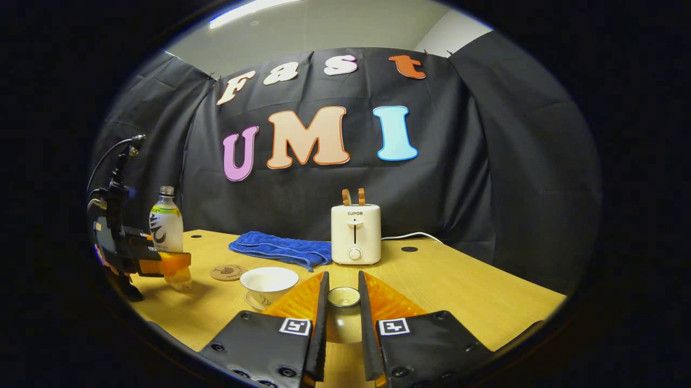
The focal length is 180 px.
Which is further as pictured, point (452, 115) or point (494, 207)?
point (452, 115)

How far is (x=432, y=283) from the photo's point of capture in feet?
0.915

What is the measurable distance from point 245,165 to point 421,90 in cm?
101.9

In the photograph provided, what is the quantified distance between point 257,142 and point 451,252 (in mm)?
970

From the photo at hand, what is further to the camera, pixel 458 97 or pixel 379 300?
pixel 458 97

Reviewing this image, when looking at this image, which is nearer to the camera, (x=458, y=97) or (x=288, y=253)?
(x=288, y=253)

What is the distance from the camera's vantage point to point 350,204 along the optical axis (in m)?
0.549

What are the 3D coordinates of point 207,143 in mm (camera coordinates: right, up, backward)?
(-850, 378, -763)

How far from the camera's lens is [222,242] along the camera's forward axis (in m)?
0.563

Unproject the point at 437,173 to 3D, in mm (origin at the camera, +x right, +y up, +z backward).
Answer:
(371, 109, -619)

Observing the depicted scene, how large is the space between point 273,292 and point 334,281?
17.9cm

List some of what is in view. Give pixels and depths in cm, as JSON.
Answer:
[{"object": "lid", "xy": [343, 312], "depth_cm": 9.8}]

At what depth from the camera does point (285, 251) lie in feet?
1.493

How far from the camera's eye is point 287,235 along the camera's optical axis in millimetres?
763

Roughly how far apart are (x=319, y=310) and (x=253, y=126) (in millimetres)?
953

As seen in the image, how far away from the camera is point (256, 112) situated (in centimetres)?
74.6

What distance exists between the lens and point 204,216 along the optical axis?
0.770 m

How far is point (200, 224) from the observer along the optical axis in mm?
772
